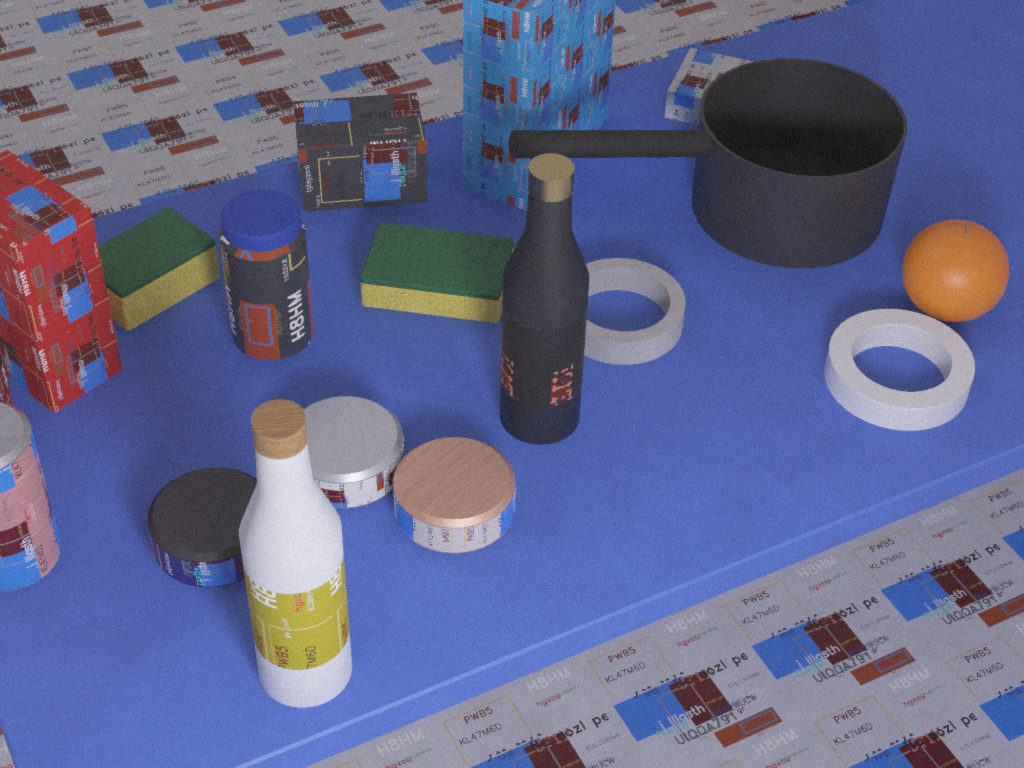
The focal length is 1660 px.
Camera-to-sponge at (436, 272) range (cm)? 130.9 cm
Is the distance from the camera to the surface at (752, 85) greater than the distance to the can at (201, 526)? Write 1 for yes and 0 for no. 1
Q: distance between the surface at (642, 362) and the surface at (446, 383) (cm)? 15.4 cm
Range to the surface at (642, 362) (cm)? 128.5 cm
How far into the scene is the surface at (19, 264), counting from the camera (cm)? 113.1 cm
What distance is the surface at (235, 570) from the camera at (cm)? 110.8 cm
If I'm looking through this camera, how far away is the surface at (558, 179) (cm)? 107.1 cm
